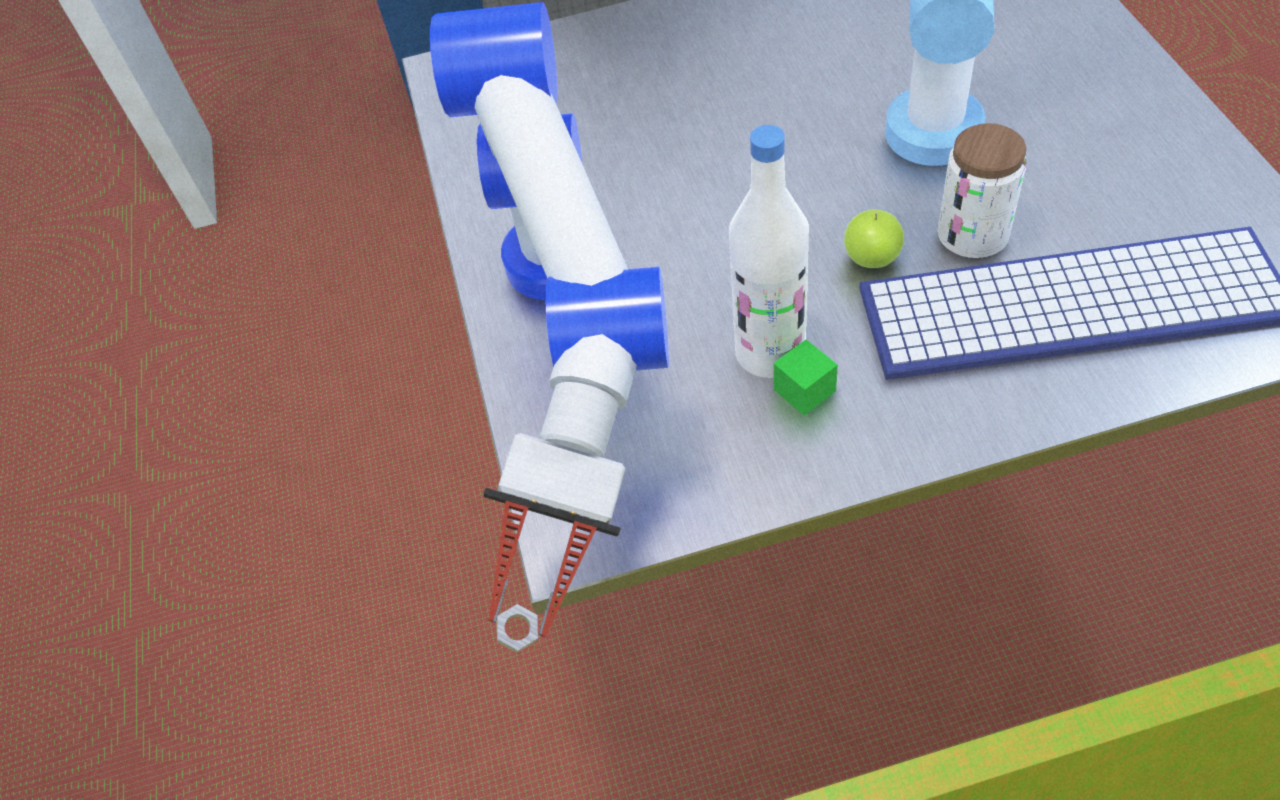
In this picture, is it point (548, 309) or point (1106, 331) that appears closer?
point (548, 309)

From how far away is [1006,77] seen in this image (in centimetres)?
144.3

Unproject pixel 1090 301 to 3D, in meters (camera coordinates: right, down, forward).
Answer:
(0.479, -0.105, 1.198)

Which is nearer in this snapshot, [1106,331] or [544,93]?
[544,93]

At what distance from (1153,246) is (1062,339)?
0.17m

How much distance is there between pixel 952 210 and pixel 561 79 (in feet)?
1.93

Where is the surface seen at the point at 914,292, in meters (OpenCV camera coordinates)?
(0.300, -0.117, 1.230)

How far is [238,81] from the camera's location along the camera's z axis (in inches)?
110.10

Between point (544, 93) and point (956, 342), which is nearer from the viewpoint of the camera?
point (544, 93)

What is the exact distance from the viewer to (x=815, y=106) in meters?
1.45

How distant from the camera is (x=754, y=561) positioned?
188.0cm

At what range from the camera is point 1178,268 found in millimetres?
1212

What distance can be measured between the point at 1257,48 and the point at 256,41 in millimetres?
2385

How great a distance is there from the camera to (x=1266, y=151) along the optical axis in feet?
7.57

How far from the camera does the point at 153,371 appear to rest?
2.26m

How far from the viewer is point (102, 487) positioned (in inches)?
82.97

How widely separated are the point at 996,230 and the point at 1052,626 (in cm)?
79.8

